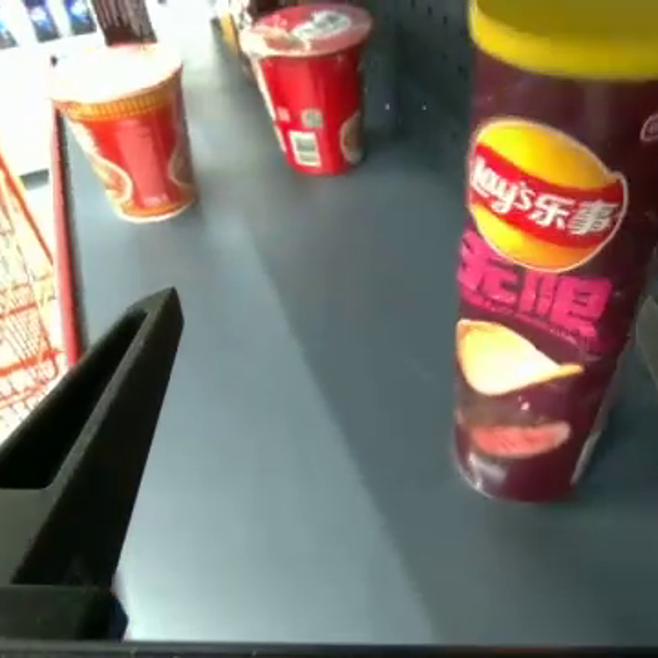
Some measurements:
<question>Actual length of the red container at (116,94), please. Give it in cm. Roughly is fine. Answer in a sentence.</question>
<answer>The actual length of the red container at (116,94) is close to 13 cm.</answer>
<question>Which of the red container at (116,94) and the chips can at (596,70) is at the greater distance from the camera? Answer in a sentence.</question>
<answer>Depth comparison of the red container at (116,94) and the chips can at (596,70): the farther is the red container.</answer>
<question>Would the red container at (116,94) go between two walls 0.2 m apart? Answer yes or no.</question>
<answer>yes</answer>
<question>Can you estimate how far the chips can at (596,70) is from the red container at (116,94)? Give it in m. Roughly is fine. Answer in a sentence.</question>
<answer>Measured in 3D, the distance from the red container at (116,94) to the chips can at (596,70) is 0.35 m.</answer>
